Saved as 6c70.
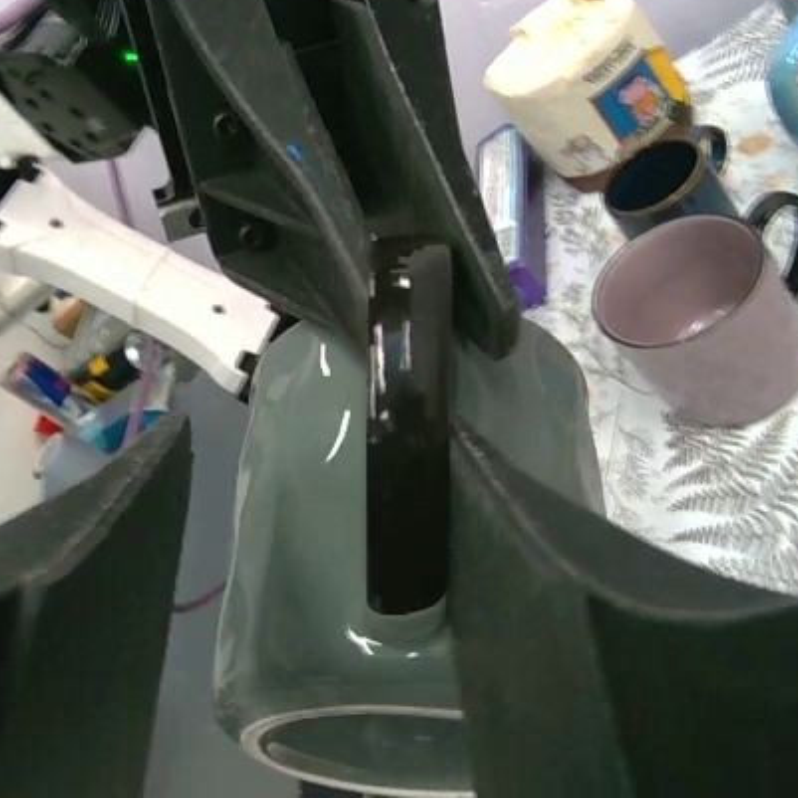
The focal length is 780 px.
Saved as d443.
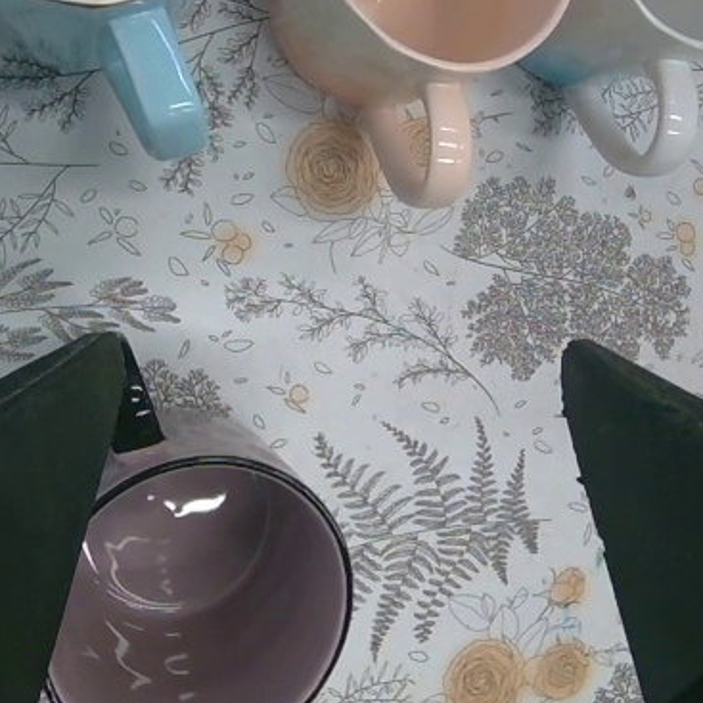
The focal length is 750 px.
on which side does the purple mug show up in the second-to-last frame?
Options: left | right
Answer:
right
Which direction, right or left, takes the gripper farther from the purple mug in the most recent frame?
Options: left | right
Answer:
right
